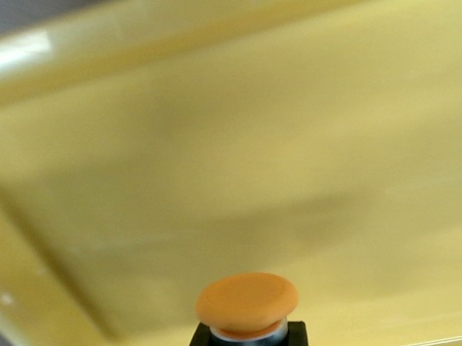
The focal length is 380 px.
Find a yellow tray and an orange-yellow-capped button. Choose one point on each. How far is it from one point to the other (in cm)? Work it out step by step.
Yellow tray: at (362, 135), depth ≈ 17.2 cm
Orange-yellow-capped button: at (242, 305), depth ≈ 13.2 cm
Offset across the image ≈ 8.4 cm
Depth offset = 17.2 − 13.2 = 4.0 cm
Total distance = √(offset across the image² + depth offset²) = √(8.4² + 4.0²) = 9.3 cm
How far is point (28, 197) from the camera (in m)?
0.192
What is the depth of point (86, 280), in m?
0.223
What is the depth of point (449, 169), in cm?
18.1
